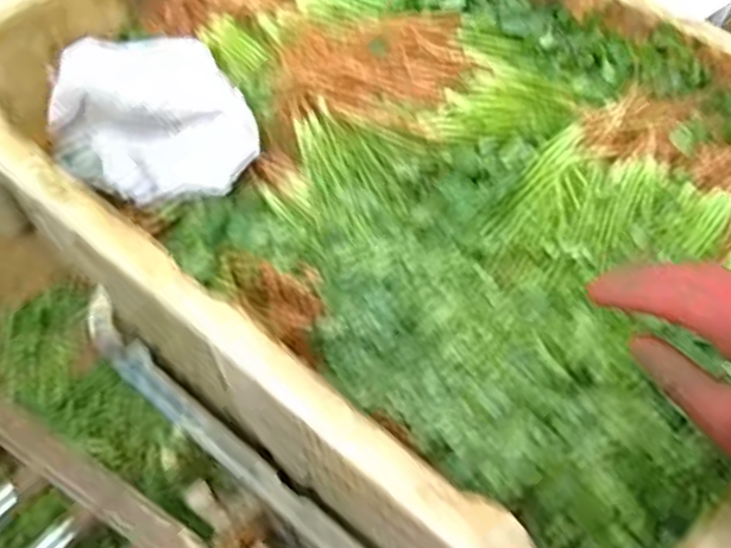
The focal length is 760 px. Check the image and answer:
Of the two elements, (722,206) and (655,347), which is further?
(722,206)

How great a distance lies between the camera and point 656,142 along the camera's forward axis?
0.560 meters

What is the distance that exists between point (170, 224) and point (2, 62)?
19.7cm

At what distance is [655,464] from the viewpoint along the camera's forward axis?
40.6 centimetres

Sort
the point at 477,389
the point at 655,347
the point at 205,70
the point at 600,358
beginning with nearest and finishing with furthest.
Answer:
the point at 655,347
the point at 600,358
the point at 477,389
the point at 205,70

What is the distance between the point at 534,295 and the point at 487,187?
0.354 ft

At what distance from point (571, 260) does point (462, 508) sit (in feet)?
0.683

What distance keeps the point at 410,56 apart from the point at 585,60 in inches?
6.65

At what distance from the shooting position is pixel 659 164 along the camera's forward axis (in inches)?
21.72

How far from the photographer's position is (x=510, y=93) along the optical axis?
634 mm

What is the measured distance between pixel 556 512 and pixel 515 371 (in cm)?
9.4

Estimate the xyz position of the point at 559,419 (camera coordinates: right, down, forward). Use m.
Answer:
(0.127, 0.093, 0.479)

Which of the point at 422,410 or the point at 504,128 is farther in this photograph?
the point at 504,128

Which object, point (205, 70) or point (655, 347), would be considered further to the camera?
point (205, 70)

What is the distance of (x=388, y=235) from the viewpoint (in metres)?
0.612

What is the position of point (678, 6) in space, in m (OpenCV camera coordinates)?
(0.554, -0.475, 1.252)

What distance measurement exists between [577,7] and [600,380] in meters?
0.395

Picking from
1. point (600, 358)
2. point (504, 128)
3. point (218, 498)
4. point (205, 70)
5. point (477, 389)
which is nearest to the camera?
point (600, 358)

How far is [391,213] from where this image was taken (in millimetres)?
624

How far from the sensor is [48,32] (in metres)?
0.706

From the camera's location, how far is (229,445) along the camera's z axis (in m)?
0.802

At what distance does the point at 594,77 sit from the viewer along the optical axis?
0.656 m

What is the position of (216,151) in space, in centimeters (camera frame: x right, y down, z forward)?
(-11.9, -10.5, 66.8)
